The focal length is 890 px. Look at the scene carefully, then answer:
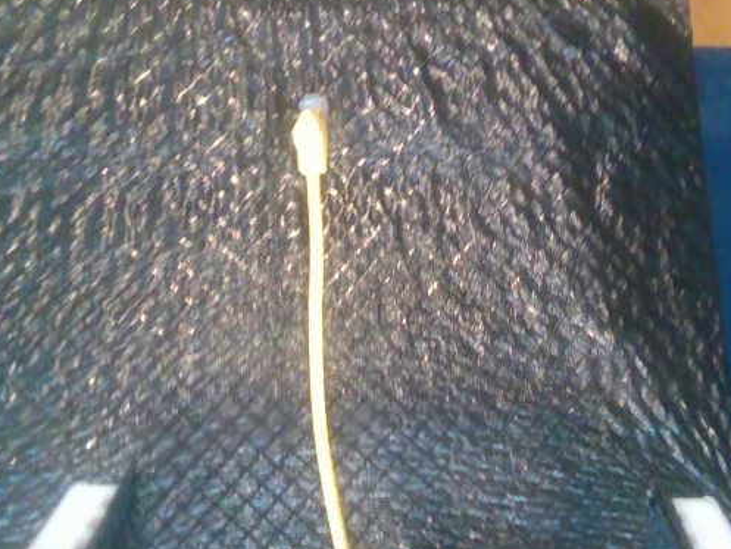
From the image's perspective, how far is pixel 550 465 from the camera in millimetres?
384

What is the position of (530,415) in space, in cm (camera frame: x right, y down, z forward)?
(7.2, 6.2, 38.9)

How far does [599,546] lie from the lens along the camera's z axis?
375 mm

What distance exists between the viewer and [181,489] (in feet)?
1.200

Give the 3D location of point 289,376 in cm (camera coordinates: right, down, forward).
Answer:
(-3.3, 4.3, 38.3)

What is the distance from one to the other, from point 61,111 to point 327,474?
0.197 metres

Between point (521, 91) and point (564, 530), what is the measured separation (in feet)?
0.666

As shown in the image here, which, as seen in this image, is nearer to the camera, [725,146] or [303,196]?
[303,196]

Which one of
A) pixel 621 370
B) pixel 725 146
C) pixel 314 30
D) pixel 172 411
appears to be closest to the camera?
pixel 172 411

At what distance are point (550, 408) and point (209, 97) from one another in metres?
0.207

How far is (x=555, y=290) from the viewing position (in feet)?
1.331

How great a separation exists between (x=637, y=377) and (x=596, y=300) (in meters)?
0.039

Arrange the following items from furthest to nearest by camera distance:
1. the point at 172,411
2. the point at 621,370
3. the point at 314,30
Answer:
the point at 314,30, the point at 621,370, the point at 172,411

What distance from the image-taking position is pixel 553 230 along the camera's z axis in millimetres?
413

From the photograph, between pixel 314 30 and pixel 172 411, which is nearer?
pixel 172 411

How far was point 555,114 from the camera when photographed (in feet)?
1.405

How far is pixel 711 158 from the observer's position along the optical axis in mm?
491

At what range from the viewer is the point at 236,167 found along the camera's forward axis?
1.328ft

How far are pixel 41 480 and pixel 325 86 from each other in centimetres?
20.9

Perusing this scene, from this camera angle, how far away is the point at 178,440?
371 millimetres

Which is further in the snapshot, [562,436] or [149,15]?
[149,15]

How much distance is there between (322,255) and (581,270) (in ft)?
0.392

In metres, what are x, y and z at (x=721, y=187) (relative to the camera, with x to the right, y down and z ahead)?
(0.194, -0.047, 0.486)
